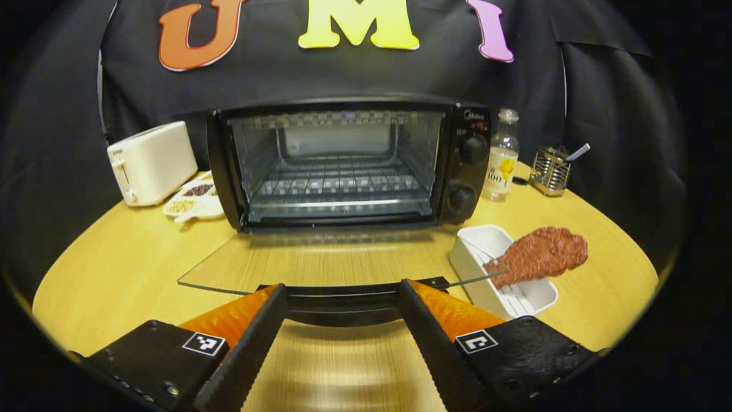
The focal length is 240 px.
Checking: how far is the black electric oven at x=465, y=160 from my camera right now? Its depth is about 255 millimetres.
The white tray at x=465, y=260: more than 100 millimetres from the lens or not? (yes/no) Yes.
Judging from the image, how far is the black electric oven at x=465, y=160 from the white tray at x=465, y=260? It comes to 128 millimetres.
